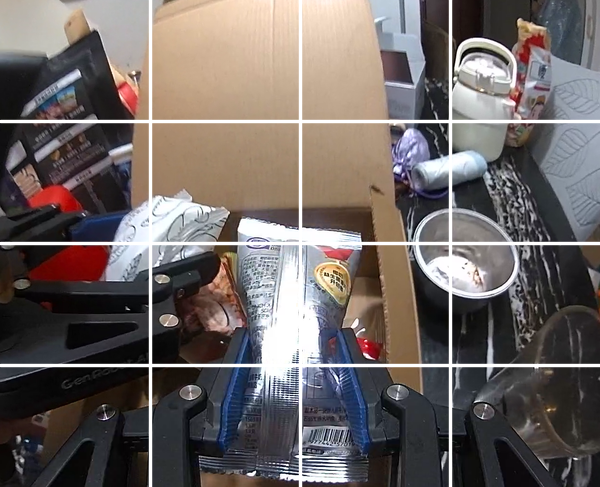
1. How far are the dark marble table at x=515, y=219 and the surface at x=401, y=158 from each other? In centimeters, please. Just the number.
17.1
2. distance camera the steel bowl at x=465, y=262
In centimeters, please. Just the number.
26.5
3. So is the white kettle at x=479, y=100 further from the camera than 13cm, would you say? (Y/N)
Y.
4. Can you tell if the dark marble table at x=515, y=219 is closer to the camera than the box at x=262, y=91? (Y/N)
N.
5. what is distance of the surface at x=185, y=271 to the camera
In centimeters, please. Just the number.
13.3
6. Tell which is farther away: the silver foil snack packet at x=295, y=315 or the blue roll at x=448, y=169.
blue roll
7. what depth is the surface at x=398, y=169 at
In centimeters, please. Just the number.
35.1
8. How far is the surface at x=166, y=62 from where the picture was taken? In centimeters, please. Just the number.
22.6
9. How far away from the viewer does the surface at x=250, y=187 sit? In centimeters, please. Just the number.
22.4
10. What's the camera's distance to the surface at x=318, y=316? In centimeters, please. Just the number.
10.7
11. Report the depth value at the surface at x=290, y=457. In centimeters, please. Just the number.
7.6
